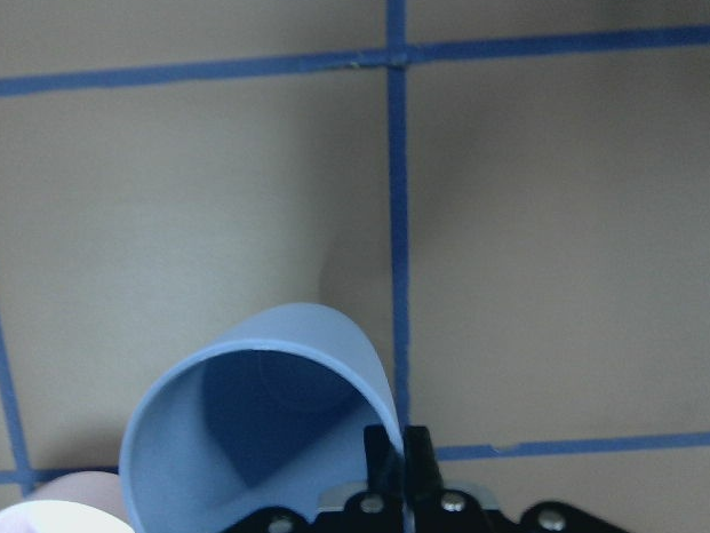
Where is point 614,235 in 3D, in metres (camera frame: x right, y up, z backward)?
(0.144, 0.017, -0.295)

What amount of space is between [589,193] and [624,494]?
7.55 inches

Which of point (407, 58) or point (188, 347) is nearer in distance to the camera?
point (407, 58)

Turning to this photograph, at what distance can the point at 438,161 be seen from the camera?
287 mm

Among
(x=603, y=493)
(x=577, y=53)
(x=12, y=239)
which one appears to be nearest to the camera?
(x=577, y=53)

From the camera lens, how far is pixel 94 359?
12.43 inches

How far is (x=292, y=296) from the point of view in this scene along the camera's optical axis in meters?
0.305

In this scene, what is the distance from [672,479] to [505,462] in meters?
0.105

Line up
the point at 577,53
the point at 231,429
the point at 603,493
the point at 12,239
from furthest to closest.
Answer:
1. the point at 603,493
2. the point at 12,239
3. the point at 577,53
4. the point at 231,429

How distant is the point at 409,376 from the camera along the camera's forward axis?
315 mm

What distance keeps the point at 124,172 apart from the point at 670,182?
298 millimetres

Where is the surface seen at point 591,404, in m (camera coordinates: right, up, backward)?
(0.142, -0.083, -0.317)

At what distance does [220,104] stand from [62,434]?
22.4 cm

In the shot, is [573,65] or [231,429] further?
[573,65]

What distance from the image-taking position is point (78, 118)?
28.5cm

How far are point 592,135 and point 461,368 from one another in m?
0.148

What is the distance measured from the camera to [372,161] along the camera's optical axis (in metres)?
0.288

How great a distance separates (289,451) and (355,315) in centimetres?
9.7

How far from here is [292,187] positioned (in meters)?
0.292

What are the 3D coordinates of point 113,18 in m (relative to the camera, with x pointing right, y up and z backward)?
(-0.125, 0.128, -0.274)

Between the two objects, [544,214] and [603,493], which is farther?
[603,493]

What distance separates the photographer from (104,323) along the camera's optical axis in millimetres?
310

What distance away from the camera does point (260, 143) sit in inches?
11.29
